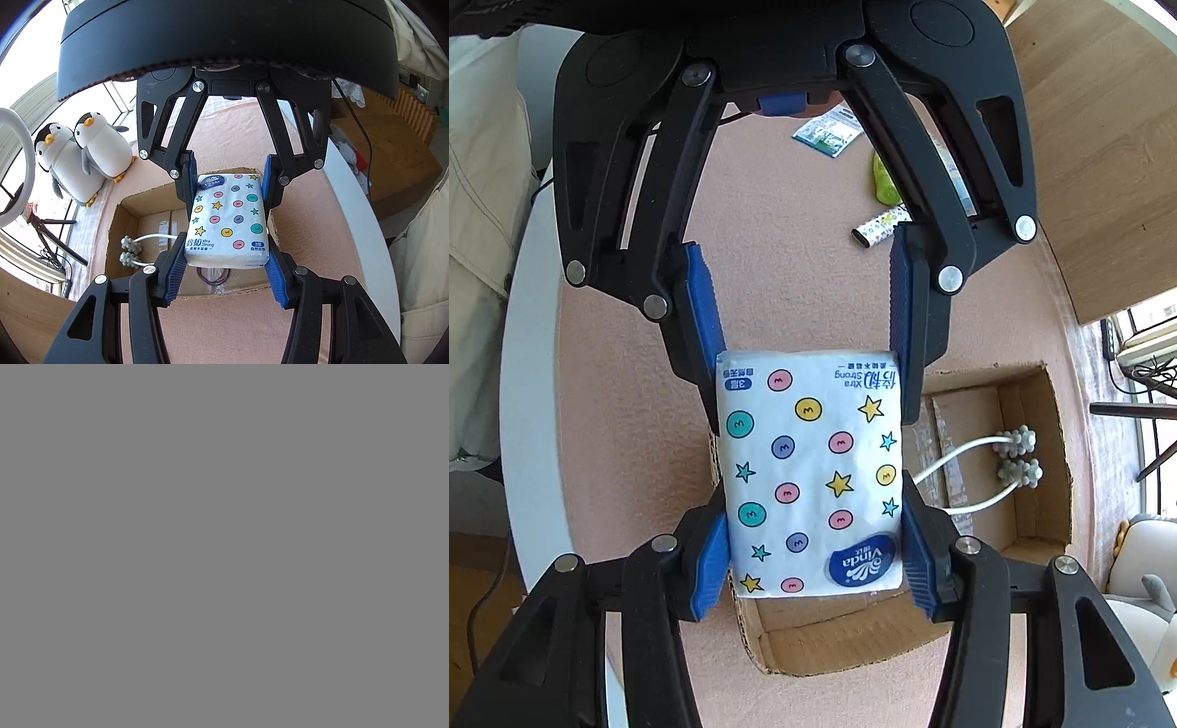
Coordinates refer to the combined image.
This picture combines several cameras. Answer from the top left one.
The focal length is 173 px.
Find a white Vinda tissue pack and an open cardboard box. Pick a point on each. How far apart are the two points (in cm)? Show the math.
White Vinda tissue pack: pixel (229, 218), depth ≈ 11.2 cm
Open cardboard box: pixel (126, 213), depth ≈ 32.2 cm
Offset in the image plane ≈ 21.2 cm
Depth offset = 32.2 - 11.2 = 21.0 cm
Straight-line distance = √(offset in the image plane² + depth offset²) = √(21.2² + 21.0²) = 29.8 cm
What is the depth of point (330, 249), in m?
0.22
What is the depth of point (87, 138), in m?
0.35
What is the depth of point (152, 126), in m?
0.09
